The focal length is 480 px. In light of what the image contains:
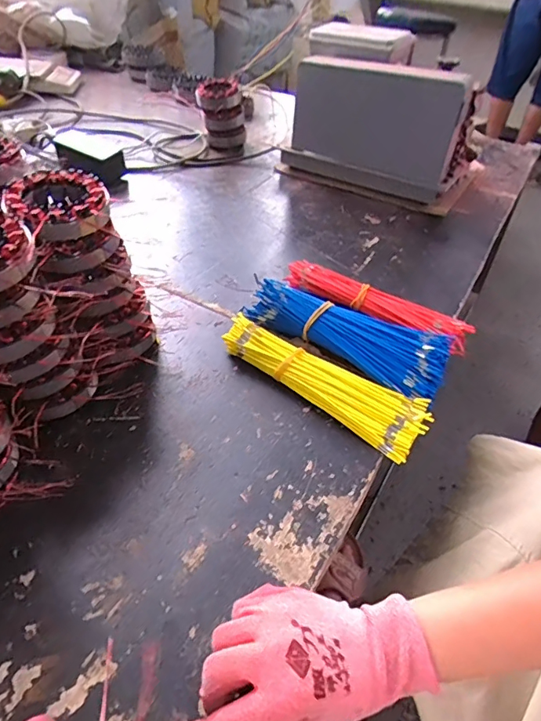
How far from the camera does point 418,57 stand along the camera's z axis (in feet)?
6.647

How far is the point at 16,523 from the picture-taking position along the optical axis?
40.5cm

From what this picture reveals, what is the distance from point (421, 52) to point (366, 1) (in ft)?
2.095

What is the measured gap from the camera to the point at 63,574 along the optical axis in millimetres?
377

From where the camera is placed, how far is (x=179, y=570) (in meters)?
0.378

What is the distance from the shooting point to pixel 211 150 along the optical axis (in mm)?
1001

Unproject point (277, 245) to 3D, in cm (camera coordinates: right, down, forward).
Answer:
(1.2, -18.1, 75.1)

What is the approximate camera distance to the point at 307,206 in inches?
33.37

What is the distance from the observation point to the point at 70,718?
308 mm

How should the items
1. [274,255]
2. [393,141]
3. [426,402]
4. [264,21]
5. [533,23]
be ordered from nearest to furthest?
[426,402]
[274,255]
[393,141]
[533,23]
[264,21]

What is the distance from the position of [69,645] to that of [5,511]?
0.445 feet

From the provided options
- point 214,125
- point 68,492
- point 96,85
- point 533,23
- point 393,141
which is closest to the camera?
point 68,492

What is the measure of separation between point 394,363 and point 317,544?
8.64 inches

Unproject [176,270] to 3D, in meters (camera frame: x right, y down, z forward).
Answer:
(-0.134, -0.128, 0.677)

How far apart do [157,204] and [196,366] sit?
0.436 m

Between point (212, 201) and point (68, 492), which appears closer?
point (68, 492)

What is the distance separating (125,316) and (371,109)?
614mm

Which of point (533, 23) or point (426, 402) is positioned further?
point (533, 23)

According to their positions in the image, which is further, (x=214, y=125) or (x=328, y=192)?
(x=214, y=125)

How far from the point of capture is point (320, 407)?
497 mm

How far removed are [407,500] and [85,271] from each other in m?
0.859

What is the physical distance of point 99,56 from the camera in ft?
4.677

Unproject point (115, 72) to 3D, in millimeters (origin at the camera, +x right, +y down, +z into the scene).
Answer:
(-448, -834, 1379)
